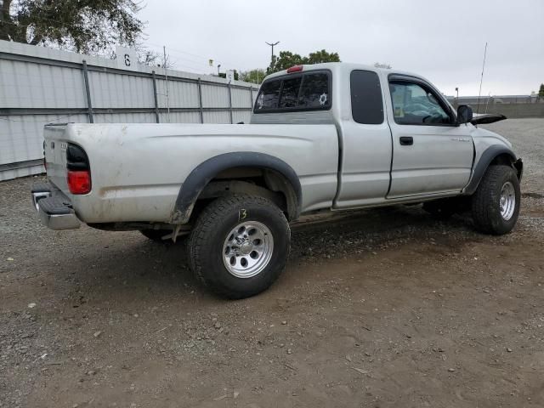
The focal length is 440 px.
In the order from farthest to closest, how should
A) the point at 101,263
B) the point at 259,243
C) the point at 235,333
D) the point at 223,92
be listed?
the point at 223,92 > the point at 101,263 > the point at 259,243 > the point at 235,333

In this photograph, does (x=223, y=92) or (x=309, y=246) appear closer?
(x=309, y=246)

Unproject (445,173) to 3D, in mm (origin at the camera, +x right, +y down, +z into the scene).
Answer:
(1925, -334, 4891)

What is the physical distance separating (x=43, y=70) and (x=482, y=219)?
8.06 metres

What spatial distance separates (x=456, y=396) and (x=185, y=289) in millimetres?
2286

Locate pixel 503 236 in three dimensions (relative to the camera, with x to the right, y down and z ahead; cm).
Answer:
(283, 40, 540)

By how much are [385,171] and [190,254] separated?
6.94 ft

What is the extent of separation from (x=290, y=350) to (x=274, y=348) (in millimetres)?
112

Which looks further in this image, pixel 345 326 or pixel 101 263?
pixel 101 263

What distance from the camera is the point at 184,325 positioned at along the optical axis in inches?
126

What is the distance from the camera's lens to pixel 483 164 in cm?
520

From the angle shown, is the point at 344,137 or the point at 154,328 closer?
the point at 154,328

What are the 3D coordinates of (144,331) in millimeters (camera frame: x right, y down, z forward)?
(-915, 909, 3158)

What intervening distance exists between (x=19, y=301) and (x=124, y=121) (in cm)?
784

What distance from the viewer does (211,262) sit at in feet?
10.9

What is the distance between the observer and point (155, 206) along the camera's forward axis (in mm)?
3162

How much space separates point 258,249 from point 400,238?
2388 mm

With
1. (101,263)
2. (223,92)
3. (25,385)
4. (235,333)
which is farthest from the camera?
(223,92)

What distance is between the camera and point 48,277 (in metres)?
4.12

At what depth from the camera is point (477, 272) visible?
4223mm

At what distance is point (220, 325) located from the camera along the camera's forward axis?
3.20m

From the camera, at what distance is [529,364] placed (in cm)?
271

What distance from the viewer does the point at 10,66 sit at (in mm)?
7820
